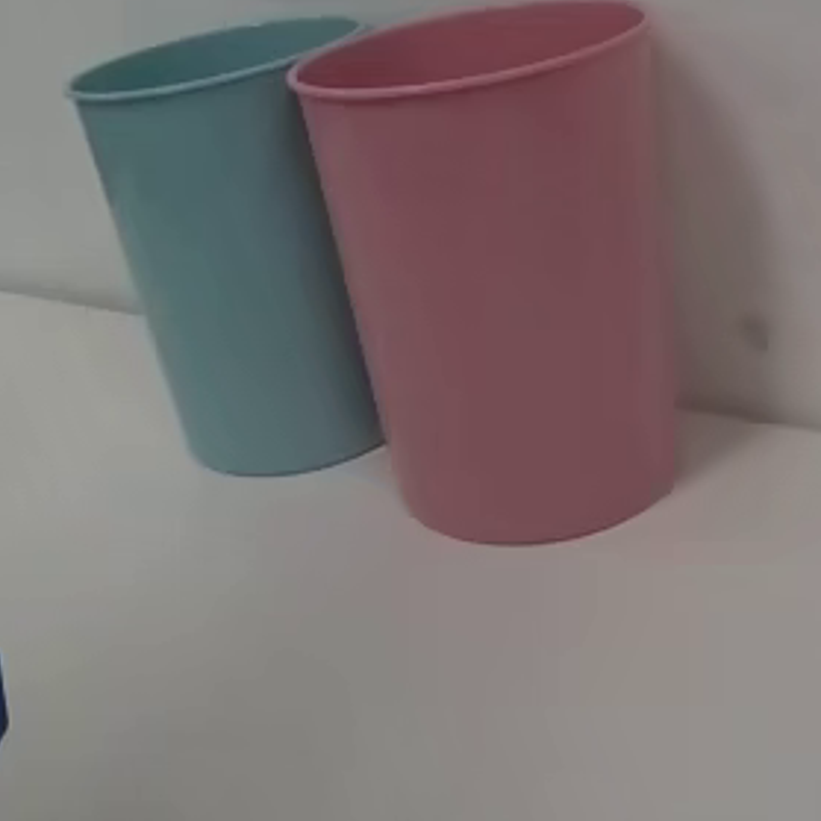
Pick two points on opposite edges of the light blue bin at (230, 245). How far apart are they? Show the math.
Physical span ≈ 26.2 cm
Opposite edges: (212, 34), (234, 475)
Span in pixels = √((234 - 212)² + (475 - 34)²) = 442 px
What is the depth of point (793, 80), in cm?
51.4
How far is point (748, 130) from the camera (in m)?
0.537
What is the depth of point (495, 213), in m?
0.472
